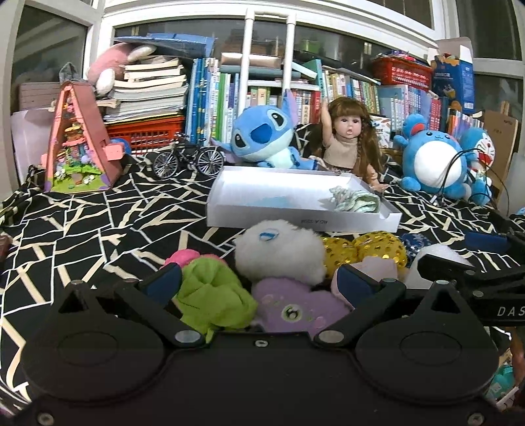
In image terms, the vertical direction the white fluffy toy at (274, 249) must move to reach the toy bicycle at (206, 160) is up.
To reach the round blue plush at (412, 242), the white fluffy toy at (274, 249) would have to move horizontally in the image, toward the right.
the on-screen vertical direction for getting the purple plush toy at (288, 308) to the toy bicycle is up
Horizontal move in the image needed to bring the round blue plush to the toy bicycle: left.
The vertical direction in the picture that takes the doll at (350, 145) to the purple plush toy at (288, 308) is down.
Toward the doll, the round blue plush must move in the image in this vertical direction: up.
